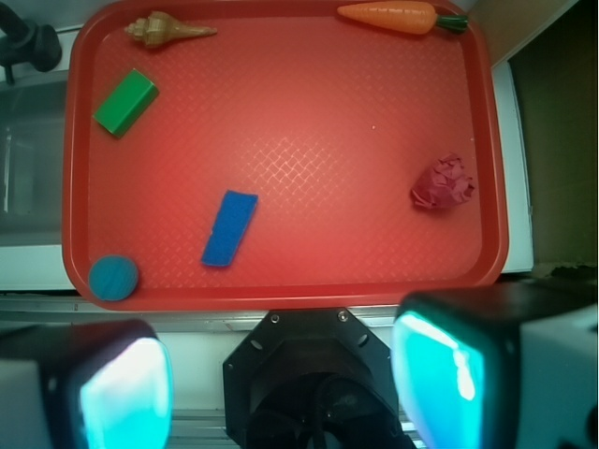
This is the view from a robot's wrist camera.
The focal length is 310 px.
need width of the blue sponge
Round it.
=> 3 cm
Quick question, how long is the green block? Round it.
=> 6 cm
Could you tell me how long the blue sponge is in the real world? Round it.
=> 7 cm
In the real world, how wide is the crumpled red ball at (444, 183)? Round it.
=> 5 cm
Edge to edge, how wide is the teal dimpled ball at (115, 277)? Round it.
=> 4 cm
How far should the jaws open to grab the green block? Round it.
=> 3 cm
